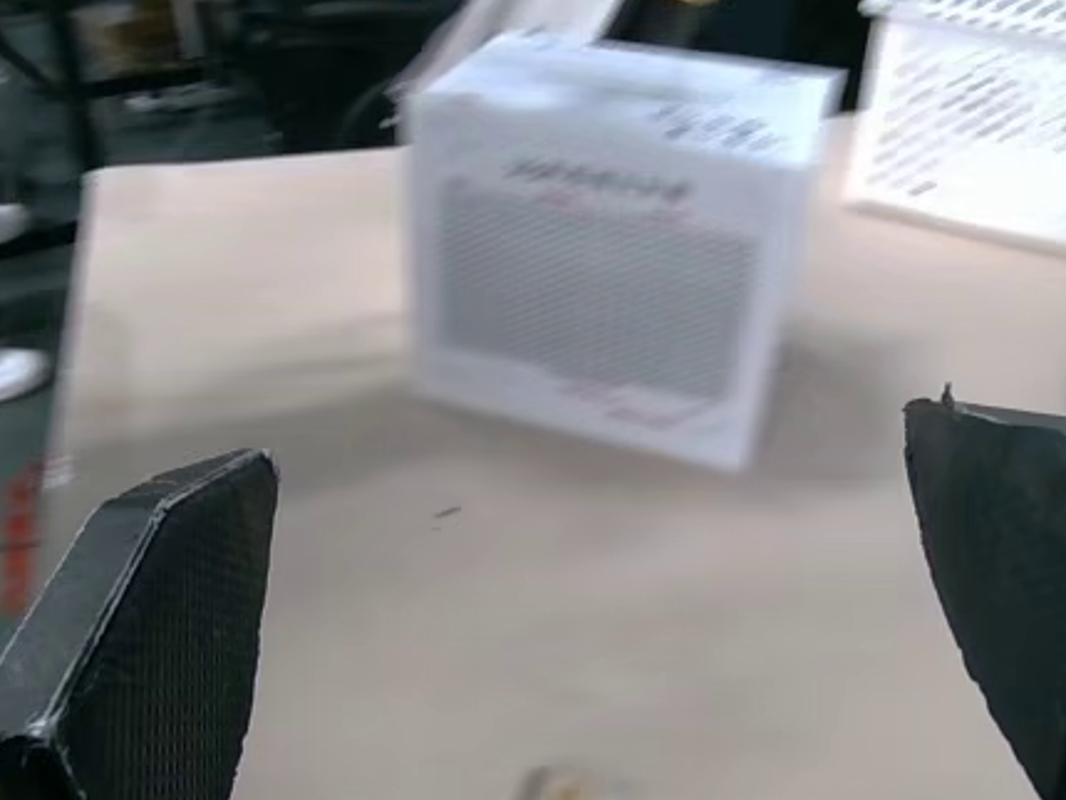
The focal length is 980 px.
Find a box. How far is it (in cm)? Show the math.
Pixel: (611, 241)
Edges: (408, 187), (790, 275)
Size in pixels = √((790 − 408)² + (275 − 187)²) = 392 px
True size ≈ 16.3 cm
Depth = focal length × true size / size in pixels = 980 × 16.3 / 392 = 40.8 cm
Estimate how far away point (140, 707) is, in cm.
6.9
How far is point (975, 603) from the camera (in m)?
0.088
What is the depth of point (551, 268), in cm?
40.2
